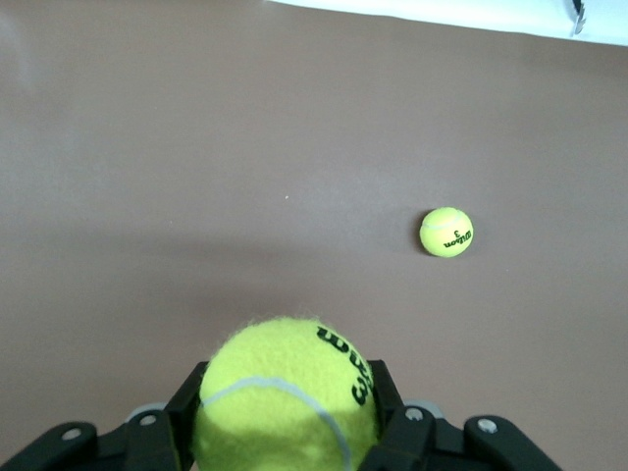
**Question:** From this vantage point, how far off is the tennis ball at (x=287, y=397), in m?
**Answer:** About 0.123m

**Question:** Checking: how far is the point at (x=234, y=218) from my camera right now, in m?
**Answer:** About 0.546m

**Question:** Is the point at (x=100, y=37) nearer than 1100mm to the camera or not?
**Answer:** Yes

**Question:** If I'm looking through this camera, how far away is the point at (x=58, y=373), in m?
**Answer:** About 0.547m

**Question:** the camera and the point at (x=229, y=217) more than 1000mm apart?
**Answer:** No

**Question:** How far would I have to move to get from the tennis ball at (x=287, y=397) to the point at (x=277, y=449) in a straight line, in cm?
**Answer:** About 1.6cm

